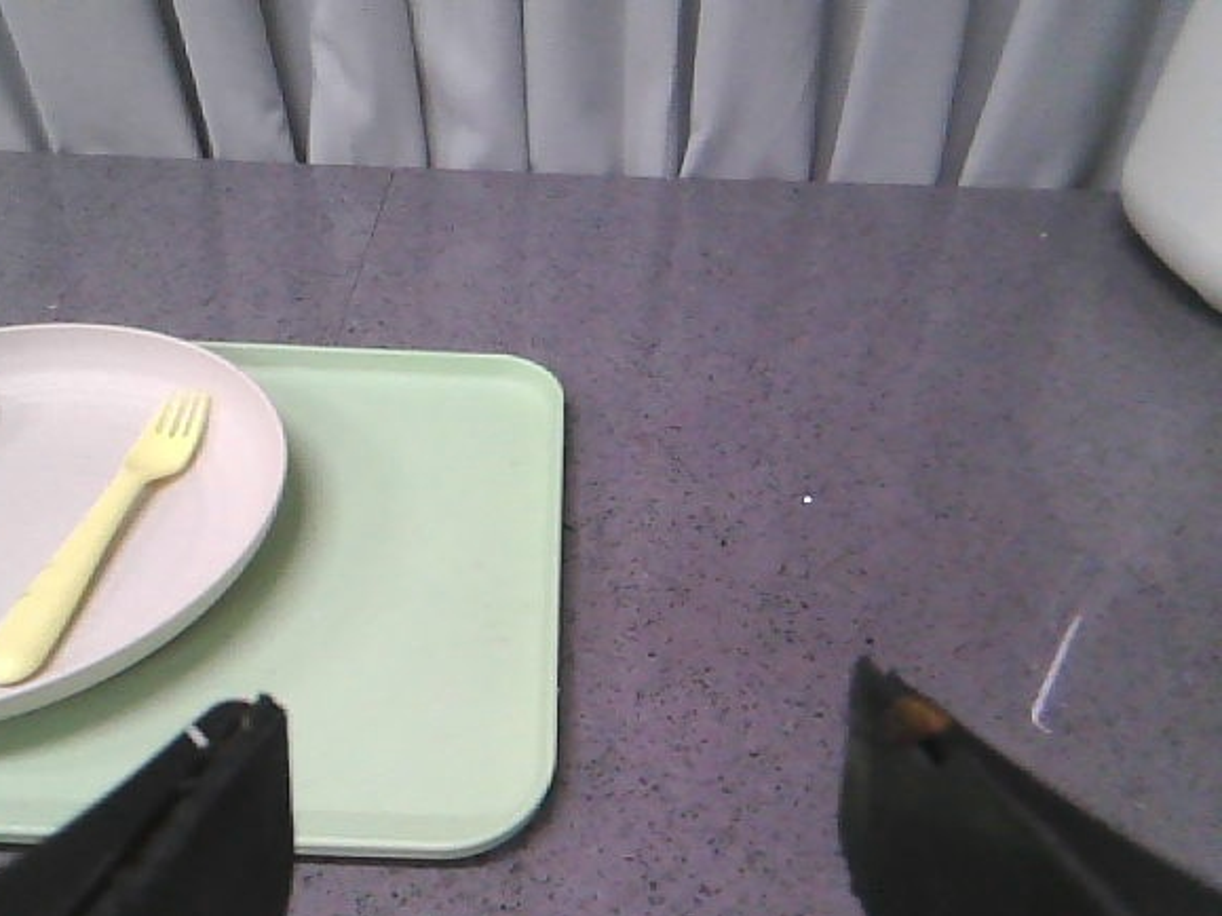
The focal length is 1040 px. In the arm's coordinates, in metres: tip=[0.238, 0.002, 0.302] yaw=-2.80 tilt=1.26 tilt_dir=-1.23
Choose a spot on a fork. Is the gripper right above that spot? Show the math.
Fork: pixel (93, 537)
Where the gripper would land: below the picture
Error right in the picture ≈ -0.184 m
Error up in the picture ≈ 0.241 m
Picture right, in the arm's axes = (cos(yaw), sin(yaw)) = (cos(-2.80), sin(-2.80)) = (-0.942, -0.335)
Picture up, in the arm's axes = (-sin(yaw), cos(yaw)) = (0.335, -0.942)
Move = error right × picture right + error up × picture up = -0.184 × (-0.942, -0.335) + 0.241 × (0.335, -0.942) = (0.254, -0.165) m
Target = tip + move = (0.238, 0.002) + (0.254, -0.165) = (0.492, -0.163) m
Length of the move = √(0.254² + (-0.165)²) = 0.303 m
Lined up (within 0.02 m)? 0.303 ≥ 0.02, so no
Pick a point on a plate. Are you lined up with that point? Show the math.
Plate: pixel (20, 475)
Where the gripper would land: below the picture
Error right in the picture ≈ -0.228 m
Error up in the picture ≈ 0.279 m
Picture right, in the arm's axes = (cos(yaw), sin(yaw)) = (cos(-2.80), sin(-2.80)) = (-0.942, -0.335)
Picture up, in the arm's axes = (-sin(yaw), cos(yaw)) = (0.335, -0.942)
Move = error right × picture right + error up × picture up = -0.228 × (-0.942, -0.335) + 0.279 × (0.335, -0.942) = (0.308, -0.186) m
Target = tip + move = (0.238, 0.002) + (0.308, -0.186) = (0.546, -0.184) m
Length of the move = √(0.308² + (-0.186)²) = 0.360 m
Lined up (within 0.02 m)? 0.360 ≥ 0.02, so no
